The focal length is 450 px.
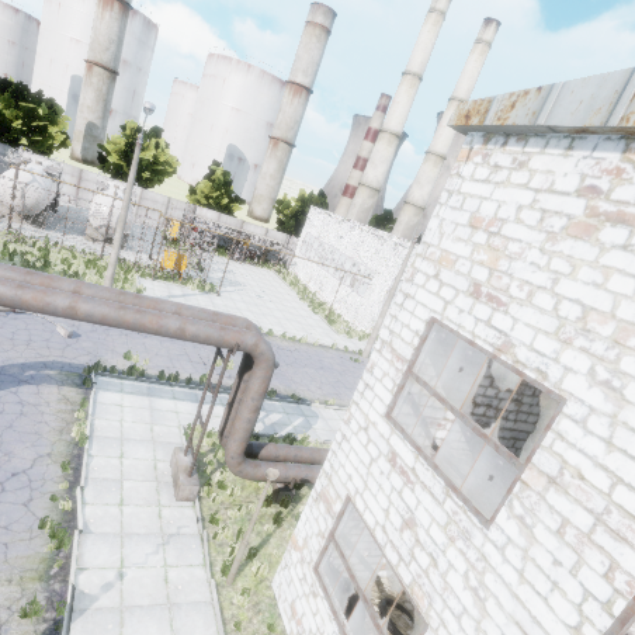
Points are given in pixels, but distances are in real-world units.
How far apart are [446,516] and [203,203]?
50.2m

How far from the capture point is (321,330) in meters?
34.6

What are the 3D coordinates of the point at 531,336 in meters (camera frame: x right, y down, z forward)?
(2.88, 0.28, 6.29)

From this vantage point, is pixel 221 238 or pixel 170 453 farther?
pixel 221 238

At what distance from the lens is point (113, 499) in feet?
37.9

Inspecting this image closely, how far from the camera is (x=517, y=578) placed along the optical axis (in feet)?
18.5

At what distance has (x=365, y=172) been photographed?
54639 millimetres

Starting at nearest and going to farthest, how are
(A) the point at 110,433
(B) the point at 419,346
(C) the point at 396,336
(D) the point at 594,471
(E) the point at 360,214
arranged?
(D) the point at 594,471 → (B) the point at 419,346 → (C) the point at 396,336 → (A) the point at 110,433 → (E) the point at 360,214

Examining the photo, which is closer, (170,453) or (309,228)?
(170,453)

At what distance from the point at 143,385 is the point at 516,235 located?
1512 centimetres

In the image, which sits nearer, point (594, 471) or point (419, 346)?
point (594, 471)

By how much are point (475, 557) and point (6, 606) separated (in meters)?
8.75

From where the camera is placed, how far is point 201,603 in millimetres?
9676

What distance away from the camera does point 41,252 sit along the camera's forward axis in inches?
1069

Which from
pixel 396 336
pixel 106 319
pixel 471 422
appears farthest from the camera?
pixel 106 319

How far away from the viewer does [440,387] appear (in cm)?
1006

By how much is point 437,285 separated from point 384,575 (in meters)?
8.52

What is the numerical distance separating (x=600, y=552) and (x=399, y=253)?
32.8 m

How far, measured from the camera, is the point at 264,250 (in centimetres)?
5178

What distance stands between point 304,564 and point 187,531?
3.56m

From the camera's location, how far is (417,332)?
8297 millimetres

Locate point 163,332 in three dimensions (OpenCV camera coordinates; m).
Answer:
(-3.68, 0.37, 10.48)

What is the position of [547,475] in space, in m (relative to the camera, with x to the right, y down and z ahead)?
(2.82, 1.97, 5.64)
